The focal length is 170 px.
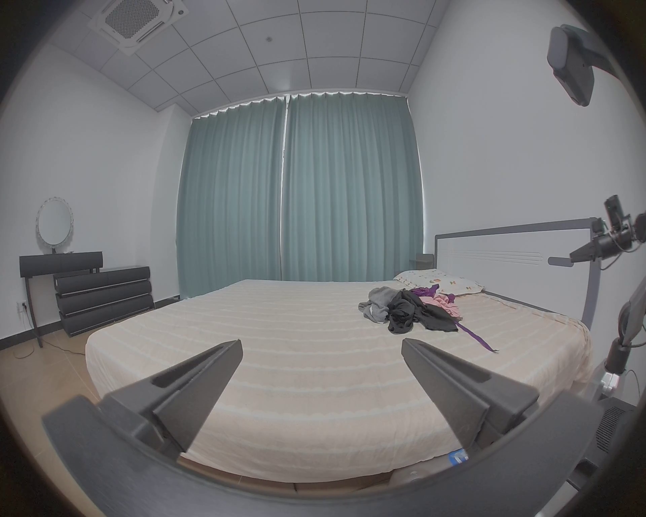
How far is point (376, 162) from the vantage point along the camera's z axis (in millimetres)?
1879

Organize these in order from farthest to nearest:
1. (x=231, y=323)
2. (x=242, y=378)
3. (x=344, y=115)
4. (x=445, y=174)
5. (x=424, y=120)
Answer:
(x=344, y=115), (x=424, y=120), (x=445, y=174), (x=231, y=323), (x=242, y=378)

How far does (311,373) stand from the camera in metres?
0.397

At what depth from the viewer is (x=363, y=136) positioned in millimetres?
1865

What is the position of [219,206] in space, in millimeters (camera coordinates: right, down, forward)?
(-1343, -682, 2008)

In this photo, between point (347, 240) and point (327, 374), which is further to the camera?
point (347, 240)

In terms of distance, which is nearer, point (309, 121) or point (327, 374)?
point (327, 374)

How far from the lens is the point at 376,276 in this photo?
1.961m

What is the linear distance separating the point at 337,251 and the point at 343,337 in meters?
1.437

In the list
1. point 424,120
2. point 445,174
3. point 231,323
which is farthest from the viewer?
point 424,120

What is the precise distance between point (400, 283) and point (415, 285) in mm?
228

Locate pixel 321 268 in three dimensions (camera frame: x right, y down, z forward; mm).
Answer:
(-17, 115, 1991)

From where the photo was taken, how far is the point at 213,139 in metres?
1.958

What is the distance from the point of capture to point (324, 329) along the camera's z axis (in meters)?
0.651

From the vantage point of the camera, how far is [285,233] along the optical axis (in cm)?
198.8

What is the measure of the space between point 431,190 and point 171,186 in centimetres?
336.8

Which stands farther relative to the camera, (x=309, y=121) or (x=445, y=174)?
(x=309, y=121)

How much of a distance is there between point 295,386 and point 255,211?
78.80 inches

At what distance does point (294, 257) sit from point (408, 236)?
1.370 meters

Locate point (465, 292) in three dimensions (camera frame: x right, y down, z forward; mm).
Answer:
(959, 225, 951)

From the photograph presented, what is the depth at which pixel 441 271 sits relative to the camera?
140.7 cm

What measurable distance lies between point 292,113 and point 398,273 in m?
2.474

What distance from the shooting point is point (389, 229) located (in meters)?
1.928
